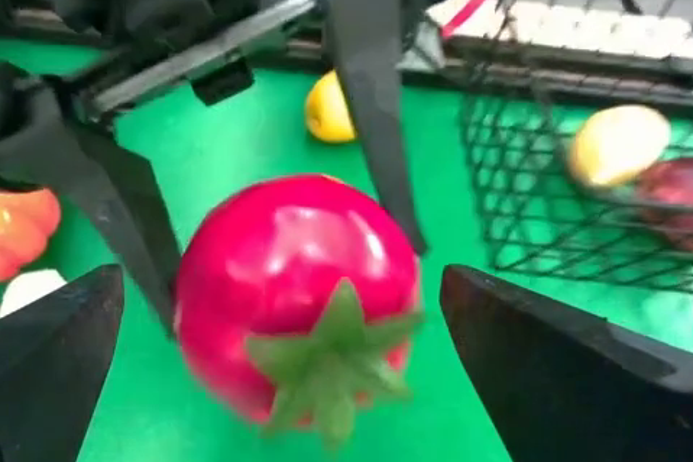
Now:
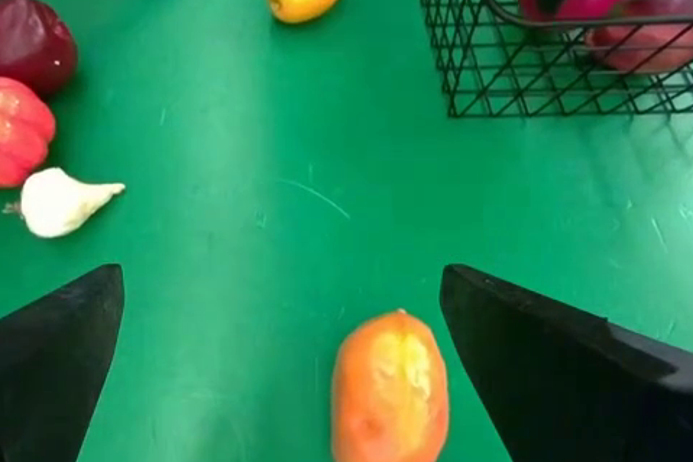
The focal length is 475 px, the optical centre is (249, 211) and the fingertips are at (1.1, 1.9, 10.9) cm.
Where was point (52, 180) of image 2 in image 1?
[43, 281]
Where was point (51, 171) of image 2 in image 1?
[44, 272]
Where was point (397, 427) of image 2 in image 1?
out of view
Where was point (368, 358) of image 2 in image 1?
out of view
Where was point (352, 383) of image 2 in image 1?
out of view
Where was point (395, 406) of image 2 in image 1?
out of view
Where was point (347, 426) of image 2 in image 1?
out of view
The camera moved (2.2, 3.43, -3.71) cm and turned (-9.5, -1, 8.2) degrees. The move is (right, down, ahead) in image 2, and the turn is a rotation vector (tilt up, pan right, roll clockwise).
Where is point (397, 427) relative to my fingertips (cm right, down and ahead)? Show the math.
Same point in image 1: out of view, so can't triangulate
Depth by eye: about 22.1 cm
Right of the camera: about 7.0 cm
Down from the camera: about 10.2 cm
Offset = (right, down, depth) - fingertips = (7.0, 10.2, 22.1) - (1.1, 1.9, 10.9) = (5.9, 8.3, 11.2) cm
If I closed now, would that point be between the fingertips? no
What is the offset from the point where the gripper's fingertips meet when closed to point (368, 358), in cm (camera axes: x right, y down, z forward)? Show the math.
Same point in image 1: out of view, so can't triangulate
Depth by eye: about 23.8 cm
Right of the camera = (x - centre x) * depth / focal length = (368 - 249) * 23.8 / 475 = 6.0 cm
Down from the camera = (y - centre y) * depth / focal length = (358 - 211) * 23.8 / 475 = 7.4 cm
Offset = (right, down, depth) - fingertips = (6.0, 7.4, 23.8) - (1.1, 1.9, 10.9) = (4.9, 5.5, 12.9) cm
If I closed now, would that point be between the fingertips? no
